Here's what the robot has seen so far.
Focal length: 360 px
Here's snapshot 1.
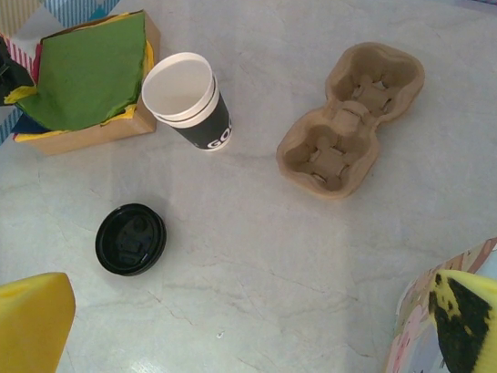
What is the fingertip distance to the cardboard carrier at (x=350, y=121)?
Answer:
35.7 cm
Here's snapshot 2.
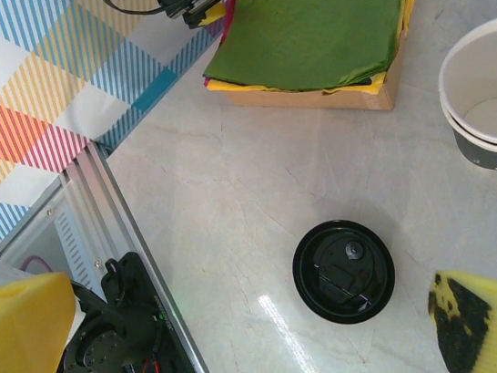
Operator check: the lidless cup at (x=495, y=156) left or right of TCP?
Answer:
right
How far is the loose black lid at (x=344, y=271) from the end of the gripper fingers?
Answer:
27.1 cm
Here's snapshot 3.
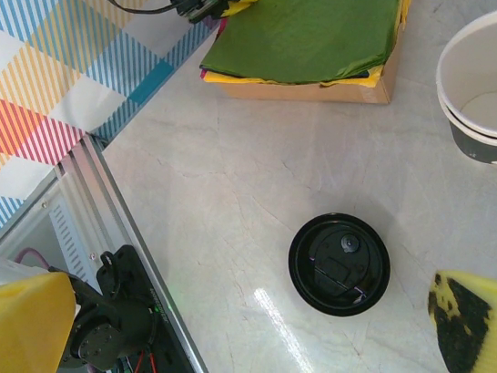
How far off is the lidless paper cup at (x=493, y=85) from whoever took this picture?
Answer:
30.1 cm
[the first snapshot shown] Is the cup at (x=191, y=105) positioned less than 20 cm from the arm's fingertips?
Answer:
nope
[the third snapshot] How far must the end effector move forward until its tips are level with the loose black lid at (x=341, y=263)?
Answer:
19.1 cm
